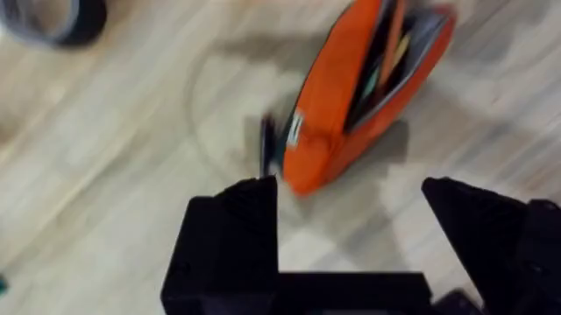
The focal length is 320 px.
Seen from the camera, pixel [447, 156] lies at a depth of 377 mm.
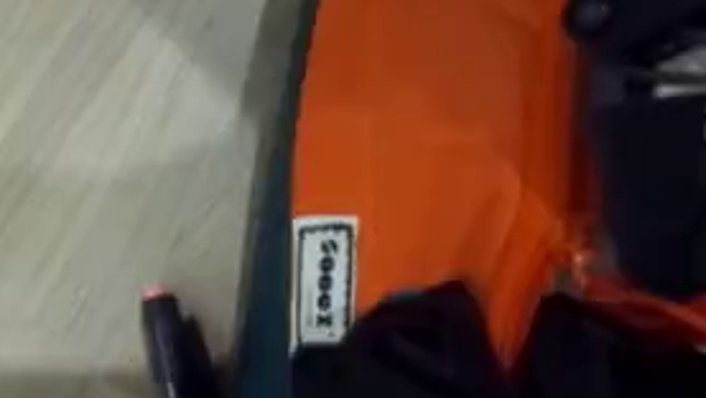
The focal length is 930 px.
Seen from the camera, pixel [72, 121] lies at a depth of 271 mm.
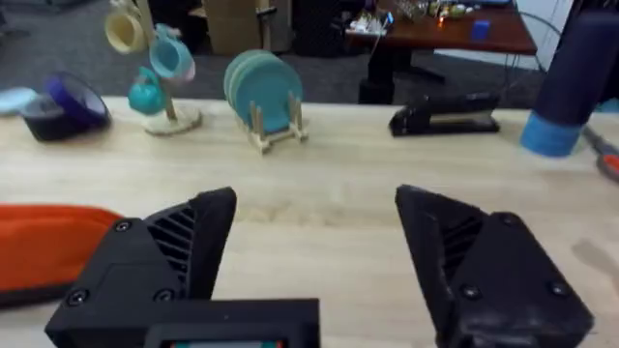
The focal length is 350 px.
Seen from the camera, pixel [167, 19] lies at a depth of 3076 mm.
